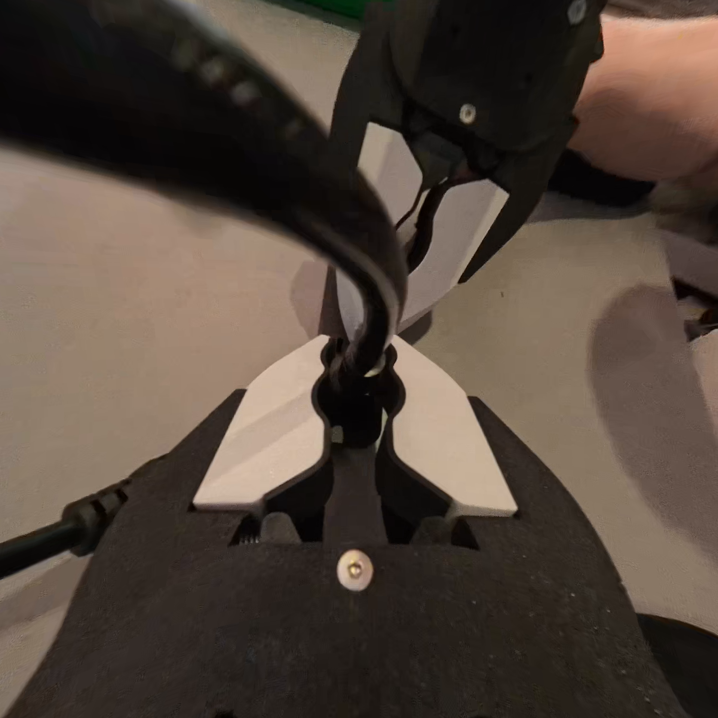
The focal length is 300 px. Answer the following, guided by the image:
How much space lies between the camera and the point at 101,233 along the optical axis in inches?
7.28

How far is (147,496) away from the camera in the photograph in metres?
0.063

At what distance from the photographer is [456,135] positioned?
120 millimetres

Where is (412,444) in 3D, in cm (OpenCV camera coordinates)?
(1.4, 2.2, 7.7)

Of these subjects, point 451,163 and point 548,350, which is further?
point 548,350

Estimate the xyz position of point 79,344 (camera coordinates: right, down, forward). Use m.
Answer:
(-0.148, -0.008, 0.160)

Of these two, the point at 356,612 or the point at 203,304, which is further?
the point at 203,304

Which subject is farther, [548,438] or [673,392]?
[673,392]

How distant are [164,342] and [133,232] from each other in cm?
8.1

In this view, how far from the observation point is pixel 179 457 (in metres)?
0.072

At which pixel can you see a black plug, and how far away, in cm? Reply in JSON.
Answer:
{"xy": [355, 411], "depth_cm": 15.5}

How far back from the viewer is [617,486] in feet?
0.614

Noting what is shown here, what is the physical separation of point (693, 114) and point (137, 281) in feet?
1.271

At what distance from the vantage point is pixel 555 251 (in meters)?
0.250

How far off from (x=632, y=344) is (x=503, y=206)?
0.186 meters

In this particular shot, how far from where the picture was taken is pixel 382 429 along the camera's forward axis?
17.2 centimetres

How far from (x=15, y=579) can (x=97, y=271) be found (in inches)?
5.95

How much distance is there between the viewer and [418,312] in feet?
0.480
